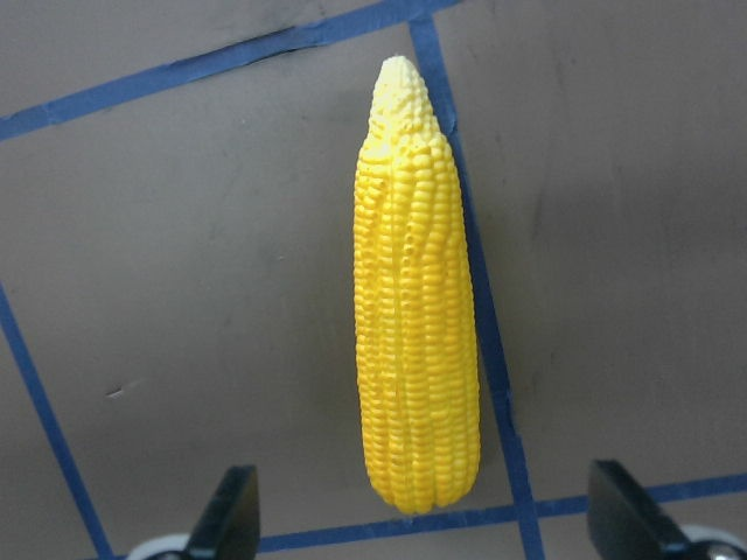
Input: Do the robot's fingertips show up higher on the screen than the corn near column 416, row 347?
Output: no
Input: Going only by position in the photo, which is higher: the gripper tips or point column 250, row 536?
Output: the gripper tips
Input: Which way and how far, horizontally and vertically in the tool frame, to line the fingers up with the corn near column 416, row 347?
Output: right 0.3cm / up 2.7cm
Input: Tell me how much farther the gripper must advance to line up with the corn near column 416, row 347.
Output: 5.0cm
